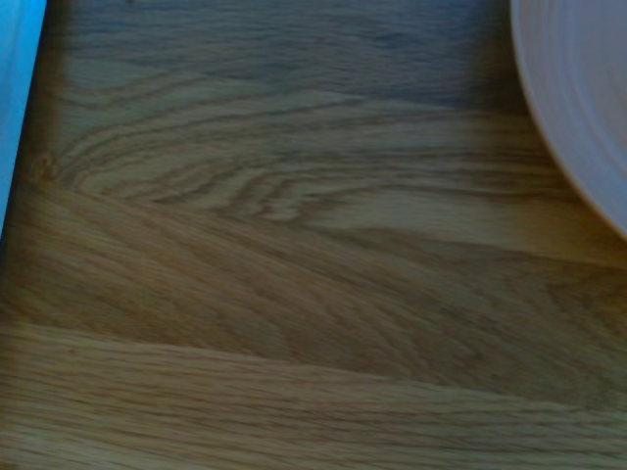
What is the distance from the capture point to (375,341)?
0.637ft

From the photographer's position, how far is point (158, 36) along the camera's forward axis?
0.210 meters

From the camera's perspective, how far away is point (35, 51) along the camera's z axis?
0.207 m

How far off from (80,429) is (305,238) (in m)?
0.098

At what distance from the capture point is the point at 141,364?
19.8 cm

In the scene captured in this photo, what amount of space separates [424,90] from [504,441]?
11.9 cm

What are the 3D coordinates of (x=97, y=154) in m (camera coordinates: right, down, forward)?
(-0.078, -0.029, 0.206)

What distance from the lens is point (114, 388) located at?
0.647ft

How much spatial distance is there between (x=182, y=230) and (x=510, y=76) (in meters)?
0.124

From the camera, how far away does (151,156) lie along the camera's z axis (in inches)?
8.07

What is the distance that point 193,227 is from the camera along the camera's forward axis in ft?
0.661

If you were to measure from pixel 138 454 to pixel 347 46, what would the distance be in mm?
155

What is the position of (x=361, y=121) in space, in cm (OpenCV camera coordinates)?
(1.4, -4.0, 20.2)

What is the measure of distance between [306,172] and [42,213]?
0.303 ft

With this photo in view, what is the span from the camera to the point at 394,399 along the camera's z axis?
0.192 meters

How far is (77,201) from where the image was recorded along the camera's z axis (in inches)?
8.05

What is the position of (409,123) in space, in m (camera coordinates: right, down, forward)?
(0.030, -0.039, 0.201)

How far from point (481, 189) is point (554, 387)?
0.068 meters
